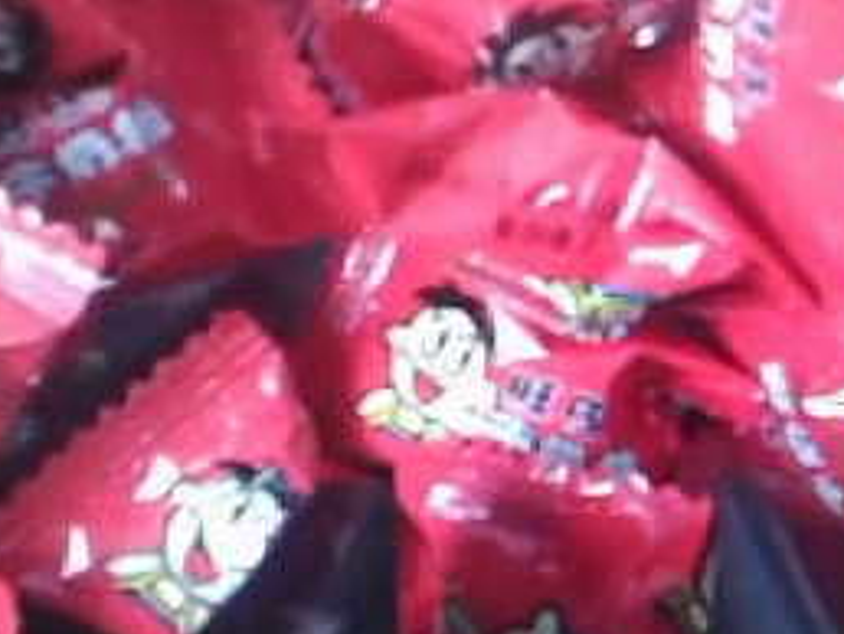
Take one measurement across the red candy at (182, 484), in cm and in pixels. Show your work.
Physical size ~ 2.6 cm
Edges: (58, 609), (287, 380)
Size in pixels = sqrt((287 - 58)**2 + (609 - 380)**2) = 324 px
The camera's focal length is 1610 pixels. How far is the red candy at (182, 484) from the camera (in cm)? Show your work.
Depth = focal length * physical size / size in pixels = 1610 * 2.6 / 324 = 12.9 cm
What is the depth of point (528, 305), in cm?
13.1
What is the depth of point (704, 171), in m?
0.13
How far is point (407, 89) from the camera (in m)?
0.13
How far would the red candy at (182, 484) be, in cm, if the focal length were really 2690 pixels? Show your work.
Depth = focal length * physical size / size in pixels = 2690 * 2.6 / 324 = 21.6 cm
